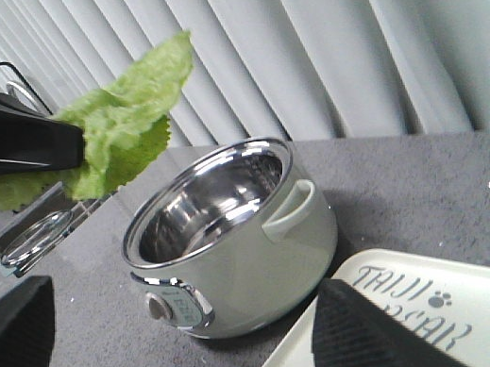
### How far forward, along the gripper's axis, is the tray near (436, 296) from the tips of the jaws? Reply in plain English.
To be level with the tray near (436, 296), the gripper must still advance 26.1 centimetres.

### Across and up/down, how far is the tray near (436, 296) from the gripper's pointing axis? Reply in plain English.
The in-plane displacement from the gripper axis to the tray near (436, 296) amounts to 22.8 centimetres right and 16.8 centimetres down.

